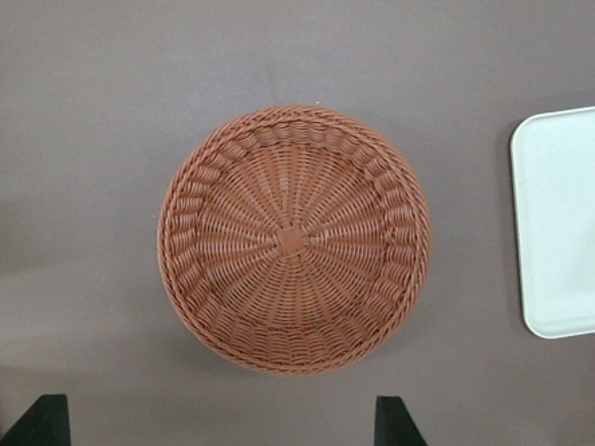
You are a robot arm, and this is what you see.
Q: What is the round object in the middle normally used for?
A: It is normally used for holding things such as bread or fruit.
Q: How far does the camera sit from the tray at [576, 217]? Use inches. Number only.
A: 24.7
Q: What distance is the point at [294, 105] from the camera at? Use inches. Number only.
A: 23.4
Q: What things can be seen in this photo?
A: A brown woven basket, a white tray, a grey surface and two dark gripper tips.
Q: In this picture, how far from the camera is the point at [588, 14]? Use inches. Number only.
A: 23.8
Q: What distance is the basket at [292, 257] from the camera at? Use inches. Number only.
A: 23.7
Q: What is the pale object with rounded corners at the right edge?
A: It looks like a white tray, only partly in view.
